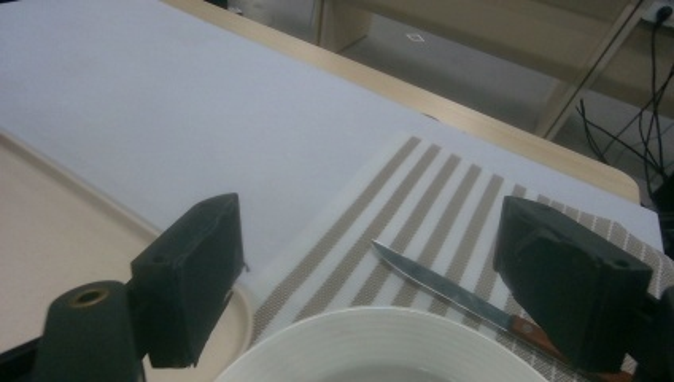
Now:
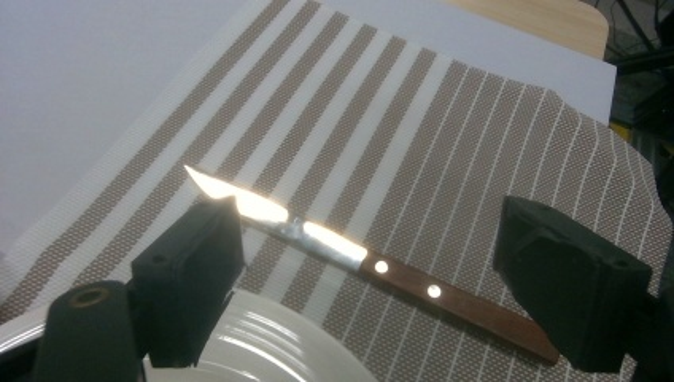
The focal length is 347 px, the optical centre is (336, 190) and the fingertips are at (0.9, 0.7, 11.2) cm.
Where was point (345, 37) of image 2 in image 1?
[461, 171]
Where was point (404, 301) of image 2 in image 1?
[544, 361]
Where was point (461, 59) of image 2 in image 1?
[544, 194]
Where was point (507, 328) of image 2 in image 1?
out of view
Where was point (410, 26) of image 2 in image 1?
[505, 169]
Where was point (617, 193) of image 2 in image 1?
out of view
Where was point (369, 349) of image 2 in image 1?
out of view
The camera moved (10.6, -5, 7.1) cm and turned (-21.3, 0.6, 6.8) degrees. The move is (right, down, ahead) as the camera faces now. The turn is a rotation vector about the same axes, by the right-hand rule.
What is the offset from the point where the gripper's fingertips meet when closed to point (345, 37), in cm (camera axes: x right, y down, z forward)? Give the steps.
Match in image 1: (461, 171)
Lens distortion: small
Corrected for the turn = (461, 171) rotated by (21.3, -0.6, -6.8) degrees = (458, 16)
Shift in x = 458 − 345 = 113 px
Pixels from centre = 458 − 336 = 122 px
Depth = (focal length × move right − pixels from centre × move ahead) ÷ shift = (347 × 10.6 − 122 × 7.1) ÷ 113 = (3678.2 − 866.2) ÷ 113 = 2812 ÷ 113 = 24.9 cm
Right of the camera = (x − centre x) × depth ÷ focal length = (345 − 336) × 24.9 ÷ 347 = 0.6 cm
Down from the camera = (y − centre y) × depth ÷ focal length = (37 − 190) × 24.9 ÷ 347 = -11.0 cm
From the fingertips = (right, down, depth) − fingertips = (0.6, -11.0, 24.9) − (0.9, 0.7, 11.2) = (-0.3, -11.7, 13.7) cm
Between the fingers? no
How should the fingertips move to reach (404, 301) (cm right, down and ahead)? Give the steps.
Match in image 1: (544, 361)
Lens distortion: small
Corrected for the turn = (544, 361) rotated by (21.3, -0.6, -6.8) degrees = (531, 197)
Shift in x = 531 − 404 = 127 px
Pixels from centre = 531 − 336 = 195 px
Depth = (focal length × move right − pixels from centre × move ahead) ÷ shift = (347 × 10.6 − 195 × 7.1) ÷ 127 = (3678.2 − 1384.5) ÷ 127 = 2293.7 ÷ 127 = 18.1 cm
Right of the camera = (x − centre x) × depth ÷ focal length = (404 − 336) × 18.1 ÷ 347 = 3.5 cm
Down from the camera = (y − centre y) × depth ÷ focal length = (301 − 190) × 18.1 ÷ 347 = 5.8 cm
From the fingertips = (right, down, depth) − fingertips = (3.5, 5.8, 18.1) − (0.9, 0.7, 11.2) = (2.6, 5.1, 6.9) cm
Between the fingers? no
